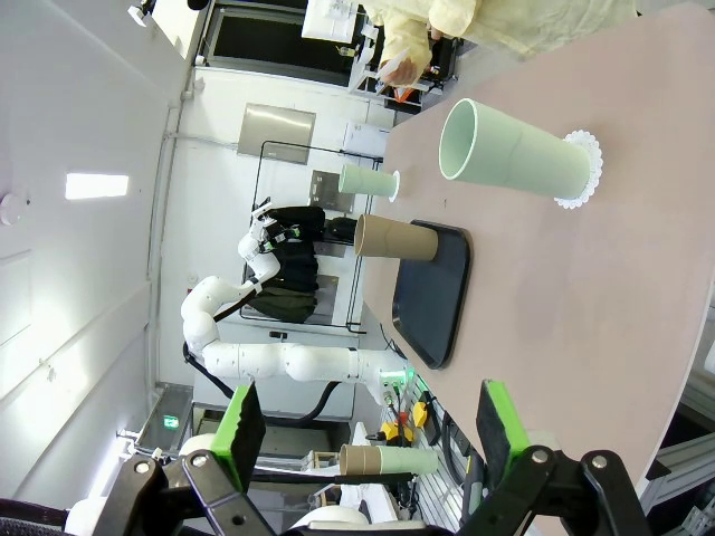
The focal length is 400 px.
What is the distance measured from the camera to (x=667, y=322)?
28.0 centimetres

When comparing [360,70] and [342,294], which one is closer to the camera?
[360,70]

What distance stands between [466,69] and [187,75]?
3186mm

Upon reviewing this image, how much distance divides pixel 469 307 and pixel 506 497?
58.6cm

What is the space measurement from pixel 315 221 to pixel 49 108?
2.961 meters

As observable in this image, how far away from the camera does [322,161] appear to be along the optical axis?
14.449 ft

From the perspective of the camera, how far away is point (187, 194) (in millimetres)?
4257

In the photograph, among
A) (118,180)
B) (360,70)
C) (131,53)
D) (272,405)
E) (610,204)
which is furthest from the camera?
(272,405)

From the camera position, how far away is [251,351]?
1.191m

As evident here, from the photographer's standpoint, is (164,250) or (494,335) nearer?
(494,335)

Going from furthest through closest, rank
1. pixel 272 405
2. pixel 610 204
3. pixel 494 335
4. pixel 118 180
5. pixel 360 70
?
pixel 272 405 > pixel 360 70 > pixel 118 180 > pixel 494 335 > pixel 610 204

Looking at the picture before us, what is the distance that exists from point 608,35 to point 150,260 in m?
4.606

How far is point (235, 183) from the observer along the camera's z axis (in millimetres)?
4313

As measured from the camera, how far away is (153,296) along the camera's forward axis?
4.292 meters

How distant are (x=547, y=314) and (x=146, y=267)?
14.520 ft

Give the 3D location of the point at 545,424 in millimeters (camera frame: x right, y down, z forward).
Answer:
(220, 169, 425)

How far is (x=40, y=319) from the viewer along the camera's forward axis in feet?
6.315

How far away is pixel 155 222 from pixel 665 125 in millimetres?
4592

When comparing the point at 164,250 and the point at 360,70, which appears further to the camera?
the point at 164,250

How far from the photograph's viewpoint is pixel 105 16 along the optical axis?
6.084ft

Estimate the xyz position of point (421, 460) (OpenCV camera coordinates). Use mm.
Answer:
(159, 461, 968)

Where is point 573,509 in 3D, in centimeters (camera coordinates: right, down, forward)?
(6.1, 6.5, 9.1)

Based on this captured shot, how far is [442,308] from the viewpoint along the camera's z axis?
2.448ft
